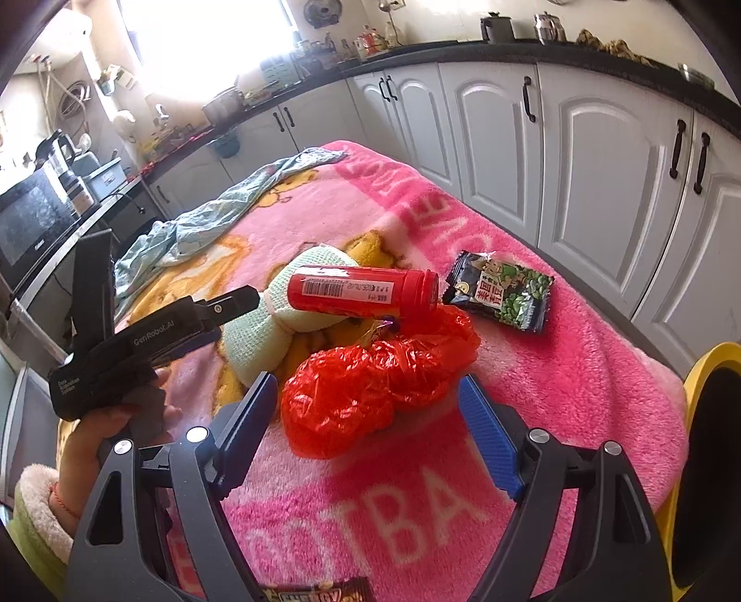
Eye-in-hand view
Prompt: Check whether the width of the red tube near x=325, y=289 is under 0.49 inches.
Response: Nope

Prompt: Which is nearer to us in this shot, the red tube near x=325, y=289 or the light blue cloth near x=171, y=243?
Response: red tube

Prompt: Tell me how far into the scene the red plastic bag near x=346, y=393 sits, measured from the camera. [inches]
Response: 4.8

